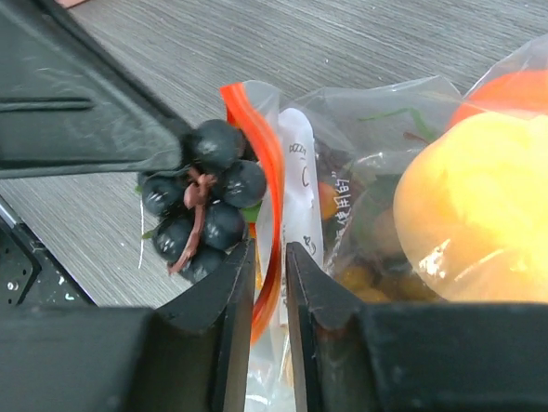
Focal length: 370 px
- distance camera the dark purple grapes at (202, 206)
A. 5.4 in
B. 3.8 in
C. 7.8 in
D. 11.1 in
- A
- What distance separates the spot at (300, 23) from the camera?
A. 22.5 in
B. 11.5 in
- B
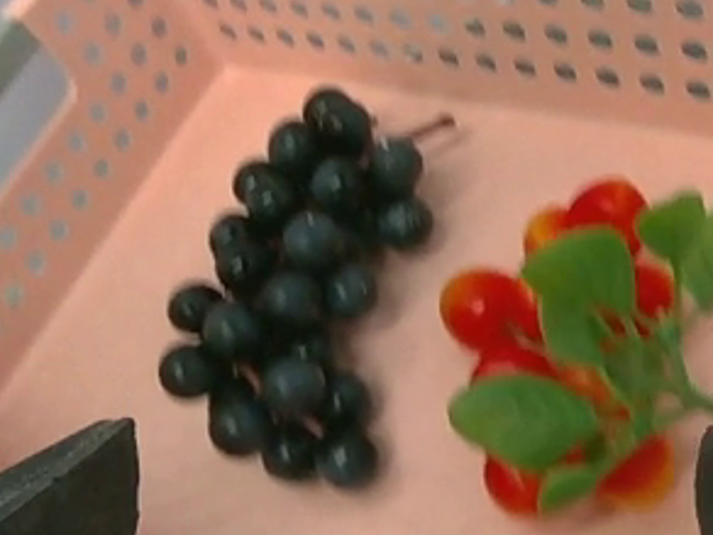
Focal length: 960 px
- distance camera the spot at (523, 377)
A. 8.8 in
B. 5.1 in
- A
- What distance separates the spot at (67, 240) from the camera?
A. 14.6 in
B. 7.6 in
- A
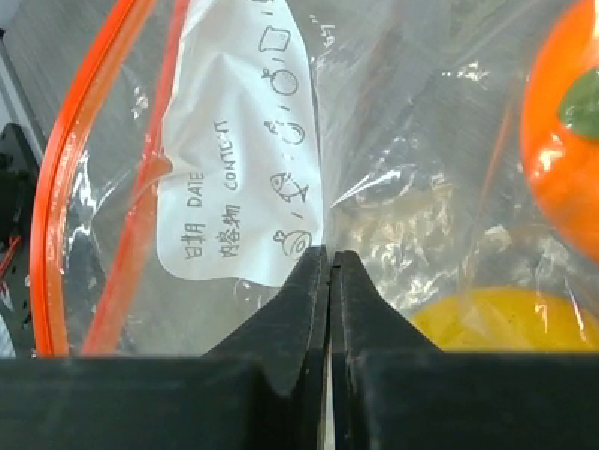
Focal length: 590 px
- distance camera the yellow lemon at (511, 320)
A. 1.8 in
B. 0.9 in
C. 3.5 in
D. 7.0 in
- D
- What distance separates the spot at (293, 39) from the camera?
A. 12.6 in
B. 7.3 in
- B
